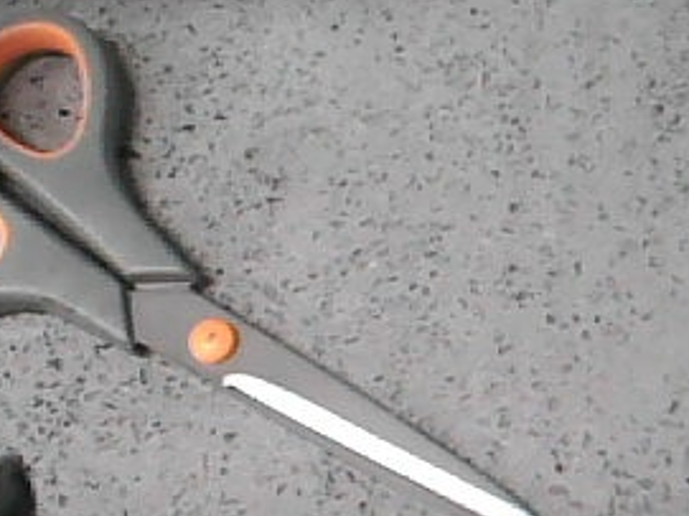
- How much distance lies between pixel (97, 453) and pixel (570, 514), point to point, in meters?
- 0.100 m
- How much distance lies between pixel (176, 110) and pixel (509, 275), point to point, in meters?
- 0.097 m
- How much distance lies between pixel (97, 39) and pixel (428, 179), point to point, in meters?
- 0.093 m
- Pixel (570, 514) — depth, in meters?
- 0.245 m
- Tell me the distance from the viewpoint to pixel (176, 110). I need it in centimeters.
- 31.2 cm
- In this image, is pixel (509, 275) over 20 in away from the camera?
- nope
